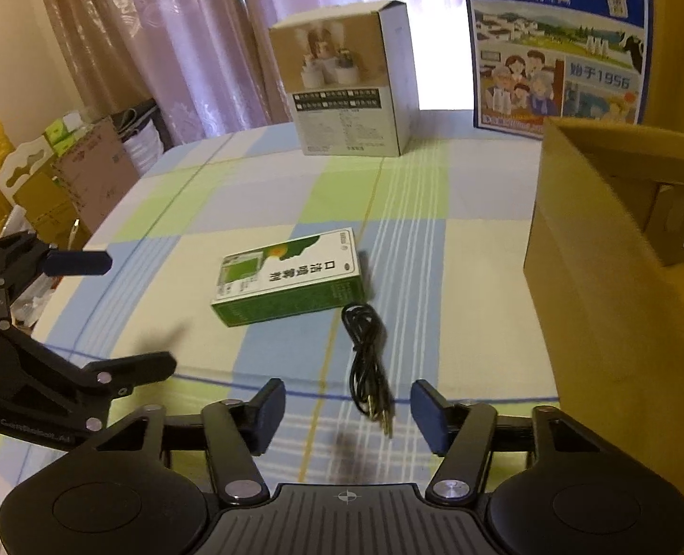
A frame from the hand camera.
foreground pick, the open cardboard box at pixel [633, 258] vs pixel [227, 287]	The open cardboard box at pixel [633, 258]
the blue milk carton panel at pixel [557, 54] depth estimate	29 cm
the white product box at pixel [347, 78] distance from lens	34 cm
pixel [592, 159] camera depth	17 cm
